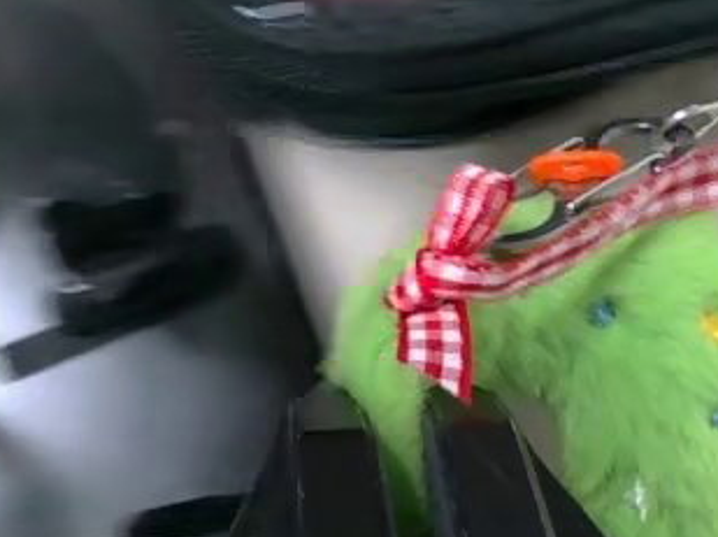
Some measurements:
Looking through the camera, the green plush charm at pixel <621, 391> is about 103mm away.
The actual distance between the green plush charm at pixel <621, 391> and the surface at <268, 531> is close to 50mm.
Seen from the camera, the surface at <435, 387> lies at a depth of 91mm.
